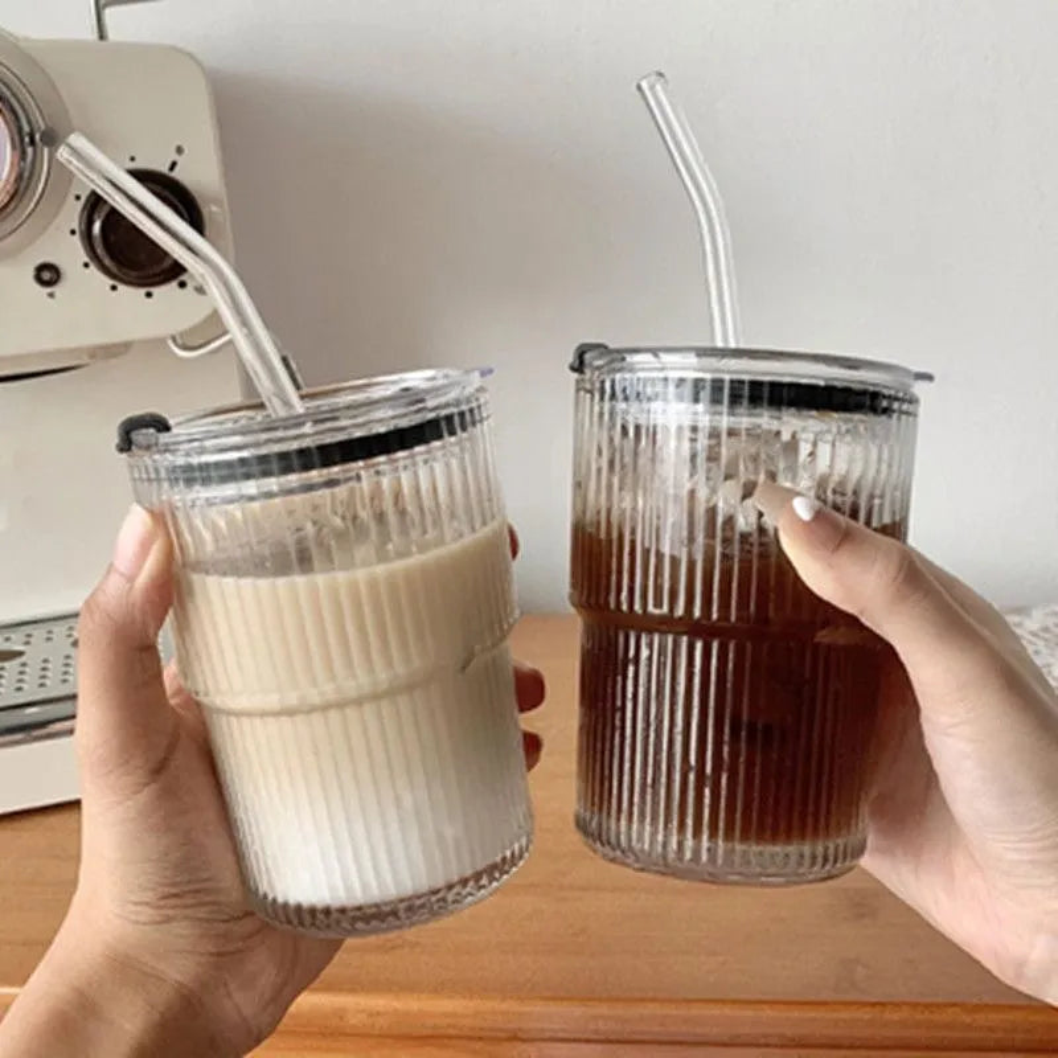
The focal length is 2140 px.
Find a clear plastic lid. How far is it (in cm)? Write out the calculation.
Location: (308, 429)
Opposite edges: (118, 450), (478, 402)
Apparent size = √((478 − 118)² + (450 − 402)²) = 363 px
Actual size ≈ 8.5 cm
Distance from the camera = focal length × actual size / apparent size = 2140 × 8.5 / 363 = 50.1 cm
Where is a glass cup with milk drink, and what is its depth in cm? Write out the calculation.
Location: (348, 644)
Opposite edges: (304, 394), (400, 926)
Apparent size = √((400 − 304)² + (926 − 394)²) = 541 px
Actual size ≈ 13.0 cm
Distance from the camera = focal length × actual size / apparent size = 2140 × 13.0 / 541 = 51.4 cm
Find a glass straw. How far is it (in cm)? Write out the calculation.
Location: (196, 265)
Opposite edges: (74, 132), (302, 410)
Apparent size = √((302 − 74)² + (410 − 132)²) = 360 px
Actual size ≈ 9.4 cm
Distance from the camera = focal length × actual size / apparent size = 2140 × 9.4 / 360 = 55.9 cm
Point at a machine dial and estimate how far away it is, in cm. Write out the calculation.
Location: (130, 241)
Opposite edges: (95, 266), (189, 192)
Apparent size = √((189 − 95)² + (266 − 192)²) = 120 px
Actual size ≈ 3.7 cm
Distance from the camera = focal length × actual size / apparent size = 2140 × 3.7 / 120 = 66.0 cm
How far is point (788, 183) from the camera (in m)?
0.816
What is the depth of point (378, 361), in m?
0.845
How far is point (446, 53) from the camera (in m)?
0.807
